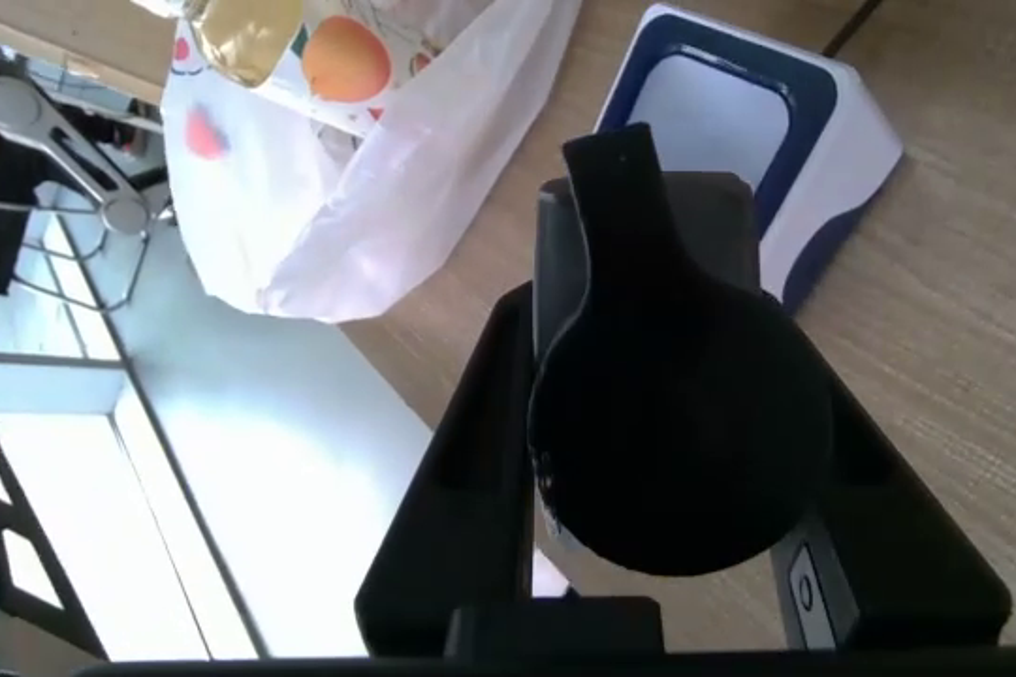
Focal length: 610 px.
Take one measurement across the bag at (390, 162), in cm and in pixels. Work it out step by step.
Physical size ≈ 18.7 cm
Edge pixels: (171, 178), (512, 154)
Apparent size = √((512 - 171)² + (178 - 154)²) = 342 px
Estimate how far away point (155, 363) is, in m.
2.383
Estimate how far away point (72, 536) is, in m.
2.044
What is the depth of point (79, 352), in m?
2.525
